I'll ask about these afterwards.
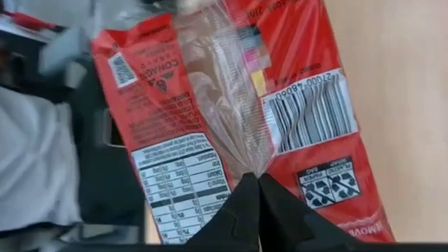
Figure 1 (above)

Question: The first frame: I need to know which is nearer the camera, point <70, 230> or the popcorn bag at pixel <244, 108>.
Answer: The popcorn bag at pixel <244, 108>

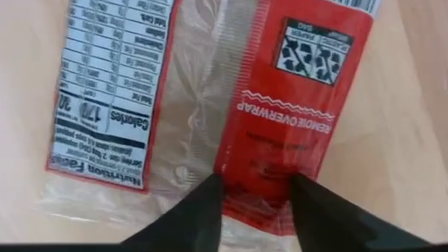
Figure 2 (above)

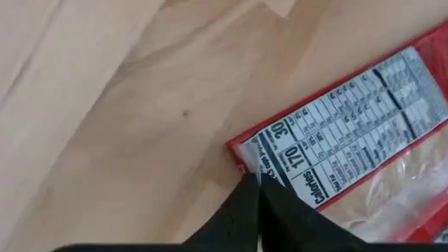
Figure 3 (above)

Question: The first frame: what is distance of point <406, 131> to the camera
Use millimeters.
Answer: About 178 millimeters

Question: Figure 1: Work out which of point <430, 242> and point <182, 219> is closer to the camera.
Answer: Point <182, 219>

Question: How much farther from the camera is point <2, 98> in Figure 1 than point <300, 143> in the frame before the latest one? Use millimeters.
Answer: 624 millimeters

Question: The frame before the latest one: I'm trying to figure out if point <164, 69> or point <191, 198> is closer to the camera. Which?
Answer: Point <191, 198>

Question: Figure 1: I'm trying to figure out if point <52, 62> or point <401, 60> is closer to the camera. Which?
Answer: Point <401, 60>

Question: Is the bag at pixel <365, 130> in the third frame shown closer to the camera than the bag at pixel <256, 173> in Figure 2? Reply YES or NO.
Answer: NO

